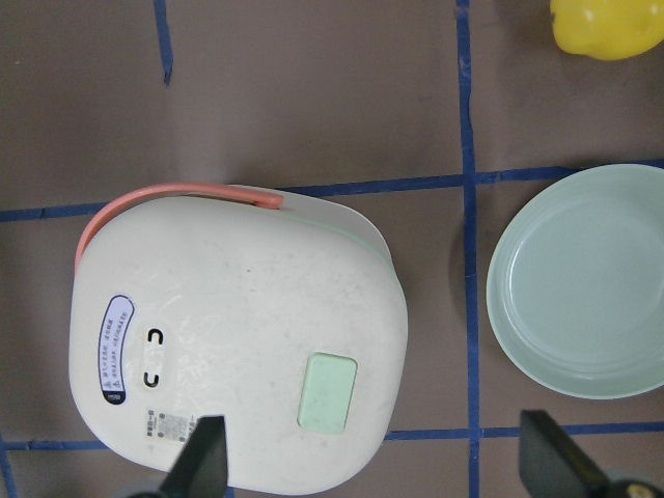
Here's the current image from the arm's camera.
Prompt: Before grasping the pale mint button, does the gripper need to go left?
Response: yes

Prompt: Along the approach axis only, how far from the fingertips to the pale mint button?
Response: 88 millimetres.

